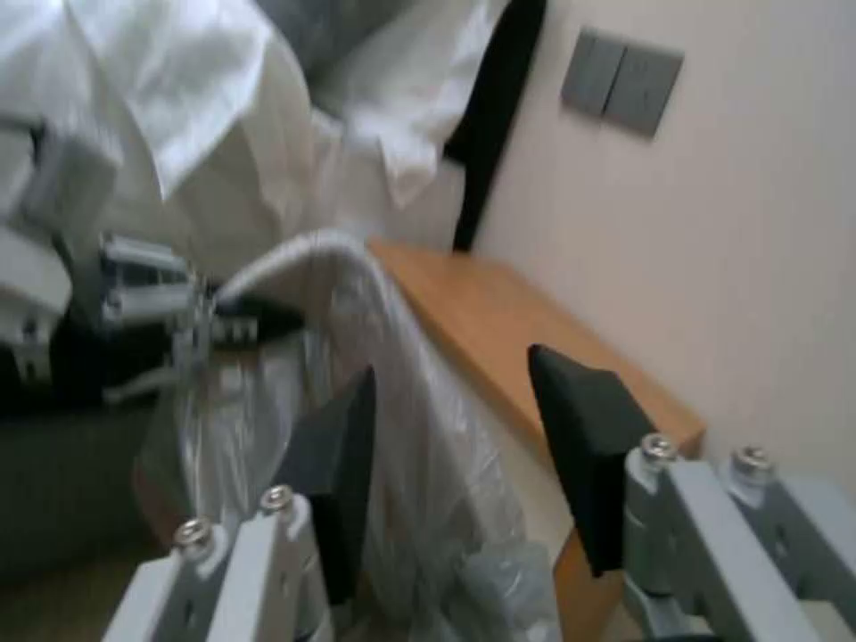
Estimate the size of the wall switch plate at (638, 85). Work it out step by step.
Real size ~ 8.3 cm
Edges: (615, 77), (668, 96)
Size in the image = sqrt((668 - 615)**2 + (96 - 77)**2) = 56 px
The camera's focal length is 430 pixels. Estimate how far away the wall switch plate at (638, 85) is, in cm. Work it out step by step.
Depth = focal length * real size / size in the image = 430 * 8.3 / 56 = 63.7 cm
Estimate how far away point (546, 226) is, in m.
0.761
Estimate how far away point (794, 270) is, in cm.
52.0
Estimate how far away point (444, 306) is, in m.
0.517
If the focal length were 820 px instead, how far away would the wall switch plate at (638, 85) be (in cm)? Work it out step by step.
Depth = focal length * real size / size in the image = 820 * 8.3 / 56 = 121.5 cm
